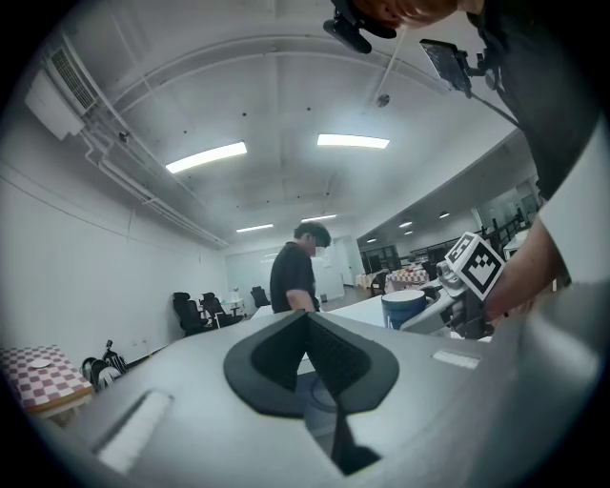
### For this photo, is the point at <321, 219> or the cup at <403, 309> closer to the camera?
Going with the cup at <403, 309>.

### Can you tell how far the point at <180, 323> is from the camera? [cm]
212.0 centimeters.

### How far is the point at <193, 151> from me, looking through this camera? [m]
I'd estimate 2.152 meters.

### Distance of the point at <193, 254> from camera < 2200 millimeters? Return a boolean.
False

